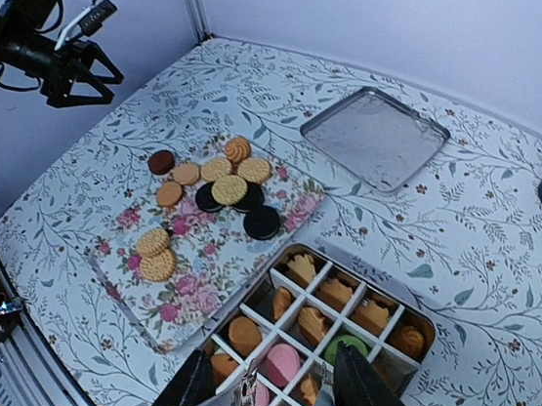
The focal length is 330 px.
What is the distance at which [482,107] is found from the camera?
51.9 cm

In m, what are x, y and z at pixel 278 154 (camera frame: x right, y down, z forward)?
(0.012, -0.073, 0.500)

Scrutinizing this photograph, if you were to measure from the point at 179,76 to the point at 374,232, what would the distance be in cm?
53.8

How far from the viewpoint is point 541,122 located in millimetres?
459

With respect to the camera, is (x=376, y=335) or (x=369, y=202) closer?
(x=376, y=335)

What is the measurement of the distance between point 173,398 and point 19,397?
1.486 ft

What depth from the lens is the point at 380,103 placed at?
542 mm

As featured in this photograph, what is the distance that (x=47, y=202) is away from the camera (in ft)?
1.670

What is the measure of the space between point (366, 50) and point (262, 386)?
0.606m

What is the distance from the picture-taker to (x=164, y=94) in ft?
2.130

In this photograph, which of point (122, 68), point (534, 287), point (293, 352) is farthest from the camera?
point (122, 68)

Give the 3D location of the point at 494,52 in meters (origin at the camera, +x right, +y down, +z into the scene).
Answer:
(0.381, -0.252, 0.436)

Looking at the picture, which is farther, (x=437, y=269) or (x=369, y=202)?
(x=369, y=202)

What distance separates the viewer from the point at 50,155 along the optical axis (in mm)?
626

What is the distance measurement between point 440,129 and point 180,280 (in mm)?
451

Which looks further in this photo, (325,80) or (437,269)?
(325,80)

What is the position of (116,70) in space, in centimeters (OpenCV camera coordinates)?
(-24.1, -20.5, 45.2)

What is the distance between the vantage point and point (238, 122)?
558 millimetres

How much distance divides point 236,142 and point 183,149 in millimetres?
104

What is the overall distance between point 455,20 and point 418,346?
50.2 centimetres

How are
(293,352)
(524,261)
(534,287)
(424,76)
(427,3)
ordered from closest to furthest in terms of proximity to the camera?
(293,352)
(534,287)
(524,261)
(427,3)
(424,76)

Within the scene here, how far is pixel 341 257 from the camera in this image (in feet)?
1.278

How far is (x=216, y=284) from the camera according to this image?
0.385 metres
